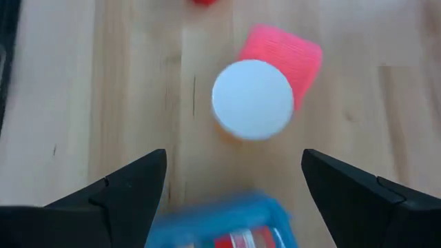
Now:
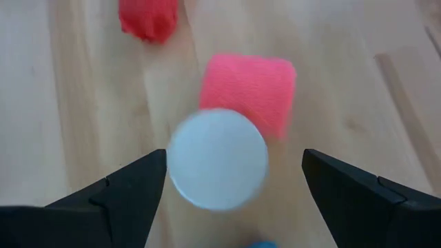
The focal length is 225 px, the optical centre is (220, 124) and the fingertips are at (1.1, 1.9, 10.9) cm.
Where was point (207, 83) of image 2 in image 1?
[249, 44]
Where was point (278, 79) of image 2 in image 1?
[306, 56]
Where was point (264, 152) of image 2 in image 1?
[289, 107]
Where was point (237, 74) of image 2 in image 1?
[275, 42]
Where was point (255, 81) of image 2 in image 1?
[287, 52]
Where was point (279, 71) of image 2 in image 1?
[308, 50]
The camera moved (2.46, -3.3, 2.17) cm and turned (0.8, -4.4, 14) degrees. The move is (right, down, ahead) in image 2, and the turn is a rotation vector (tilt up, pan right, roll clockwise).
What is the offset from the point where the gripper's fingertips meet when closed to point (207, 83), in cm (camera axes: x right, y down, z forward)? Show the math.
Match in image 1: (249, 44)
Lens distortion: small
Without the rotation = (249, 44) rotated by (-0.8, 4.4, -14) degrees = (246, 40)
Parallax in y = 40 − 83 = -43 px
Pixels from centre = 40 − 124 = -84 px
Depth = (focal length × move down − pixels from centre × move ahead) ÷ parallax = (225 × (-3.3) − (-84) × 2.17) ÷ (-43) = (-742.5 − (-182.28)) ÷ (-43) = -560.22 ÷ (-43) = 13.0 cm
Right of the camera = (x − centre x) × depth ÷ focal length = (207 − 220) × 13.0 ÷ 225 = -0.8 cm
Down from the camera = (y − centre y) × depth ÷ focal length = (83 − 124) × 13.0 ÷ 225 = -2.4 cm
From the fingertips = (right, down, depth) − fingertips = (-0.8, -2.4, 13.0) − (1.1, 1.9, 10.9) = (-1.9, -4.3, 2.1) cm
Would the fingertips close on that exact spot? no
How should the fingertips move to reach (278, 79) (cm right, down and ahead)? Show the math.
Match in image 1: (306, 56)
Lens distortion: small
Without the rotation = (306, 56) rotated by (-0.8, 4.4, -14) degrees = (306, 36)
Parallax in y = 36 − 79 = -43 px
Pixels from centre = 36 − 124 = -88 px
Depth = (focal length × move down − pixels from centre × move ahead) ÷ parallax = (225 × (-3.3) − (-88) × 2.17) ÷ (-43) = (-742.5 − (-190.96)) ÷ (-43) = -551.54 ÷ (-43) = 12.8 cm
Right of the camera = (x − centre x) × depth ÷ focal length = (278 − 220) × 12.8 ÷ 225 = 3.3 cm
Down from the camera = (y − centre y) × depth ÷ focal length = (79 − 124) × 12.8 ÷ 225 = -2.6 cm
From the fingertips = (right, down, depth) − fingertips = (3.3, -2.6, 12.8) − (1.1, 1.9, 10.9) = (2.2, -4.5, 1.9) cm
Would the fingertips close on that exact spot? no
